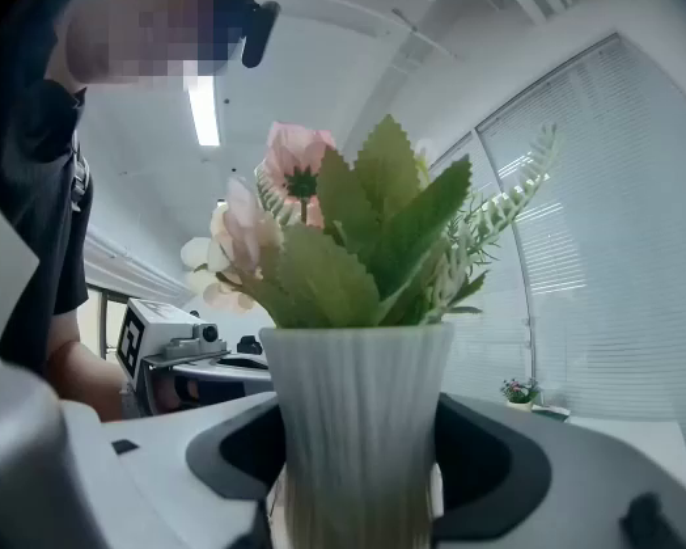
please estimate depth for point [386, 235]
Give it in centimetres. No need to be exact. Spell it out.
eight centimetres
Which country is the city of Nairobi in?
Nairobi is in Kenya.
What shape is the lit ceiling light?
It is a long, narrow rectangle.
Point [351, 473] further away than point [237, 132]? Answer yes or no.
no
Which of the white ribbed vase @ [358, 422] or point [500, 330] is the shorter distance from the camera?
the white ribbed vase @ [358, 422]
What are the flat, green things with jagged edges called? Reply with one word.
Leaves
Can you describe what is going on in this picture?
A gripper with dark jaws holds a pale ribbed pot of pink and cream flowers with green leaves. A person in a dark short-sleeved top stands on the left, beside a device with a black and white marker on it. Behind them is a bright room with white walls, a ceiling light and large windows covered by blinds.
